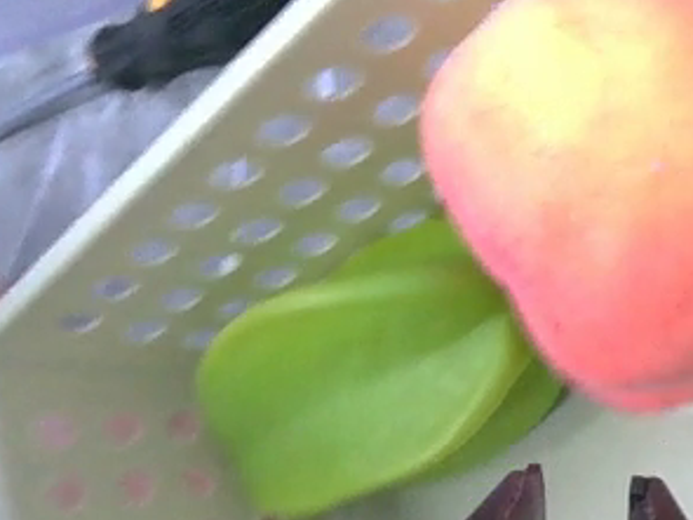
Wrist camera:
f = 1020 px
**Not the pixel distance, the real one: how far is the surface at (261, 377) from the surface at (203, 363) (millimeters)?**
Approximately 18 millimeters

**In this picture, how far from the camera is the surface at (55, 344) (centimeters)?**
Approximately 23.8 centimeters

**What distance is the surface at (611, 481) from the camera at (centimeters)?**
Approximately 21.4 centimeters

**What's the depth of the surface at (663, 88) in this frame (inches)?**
Approximately 5.5 inches

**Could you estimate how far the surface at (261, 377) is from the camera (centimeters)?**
Approximately 22.9 centimeters

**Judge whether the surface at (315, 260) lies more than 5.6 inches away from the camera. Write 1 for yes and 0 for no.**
1

